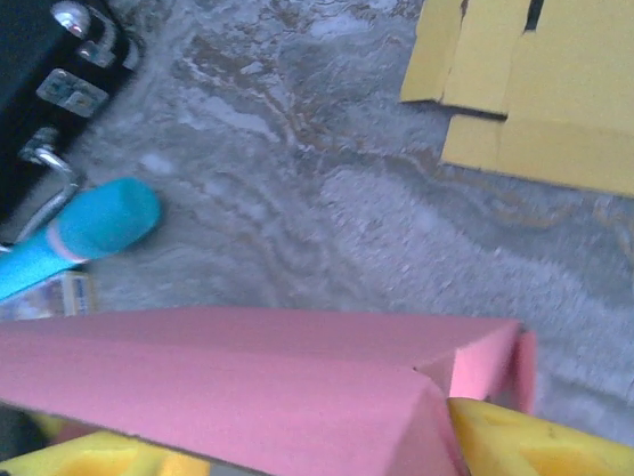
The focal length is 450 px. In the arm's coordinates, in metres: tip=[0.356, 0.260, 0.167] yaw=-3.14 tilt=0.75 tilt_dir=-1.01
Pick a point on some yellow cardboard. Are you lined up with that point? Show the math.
Yellow cardboard: pixel (586, 89)
Spot straight below the gripper: (325, 423)
Error right in the image: about 0.070 m
Error up in the image: about 0.126 m
Image right, in the arm's axes = (cos(yaw), sin(yaw)) = (cos(-3.14), sin(-3.14)) = (-1.000, -0.002)
Image up, in the arm's axes = (-sin(yaw), cos(yaw)) = (0.002, -1.000)
Move = error right * image right + error up * image up = 0.070 * (-1.000, -0.002) + 0.126 * (0.002, -1.000) = (-0.070, -0.126) m
New position = tip + move = (0.356, 0.260) + (-0.070, -0.126) = (0.286, 0.134) m
Length of the move = sqrt((-0.070)^2 + (-0.126)^2) = 0.144 m
Lined up (within 0.02 m)? 0.144 >= 0.02, so no
